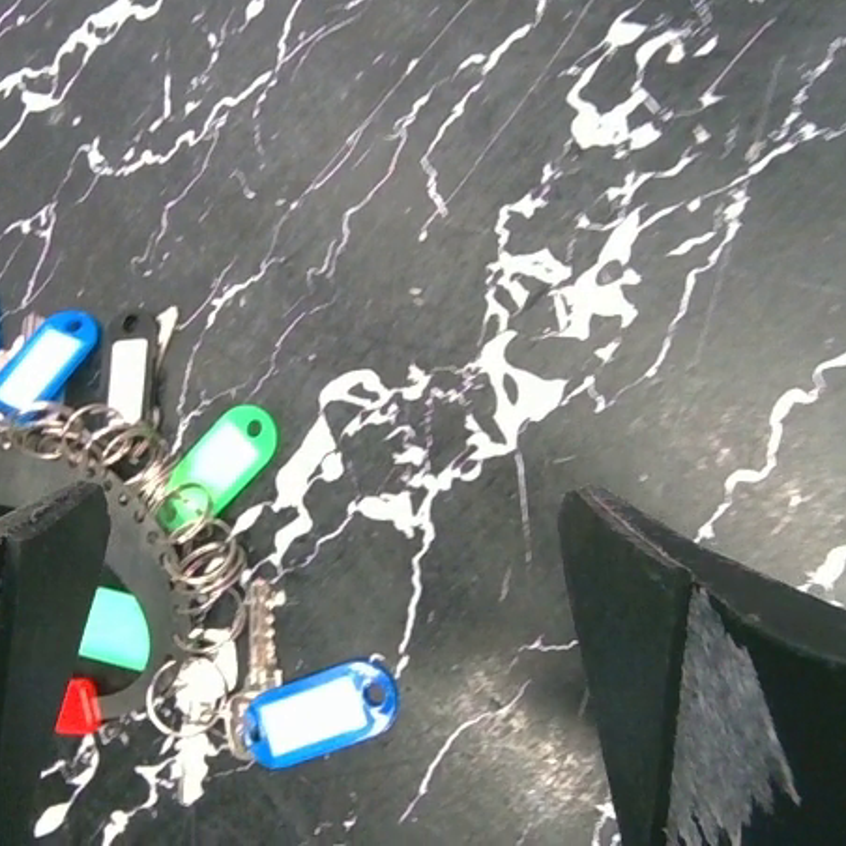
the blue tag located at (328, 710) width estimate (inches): 0.9
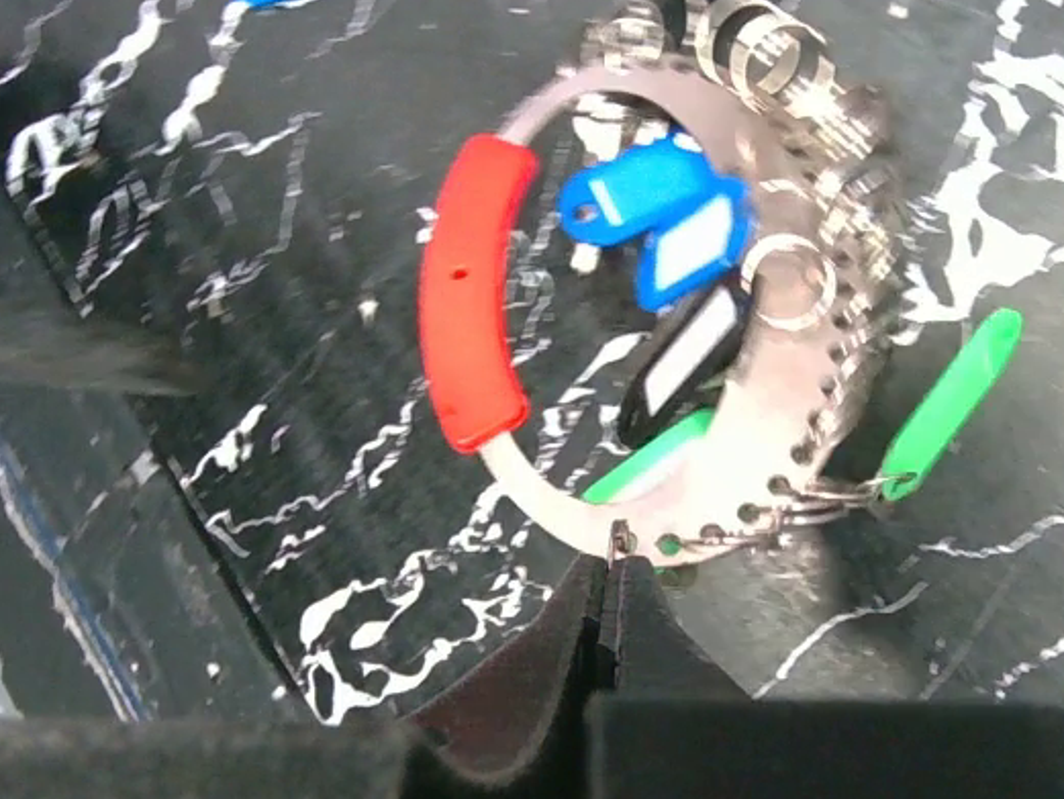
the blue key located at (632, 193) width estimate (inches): 0.7
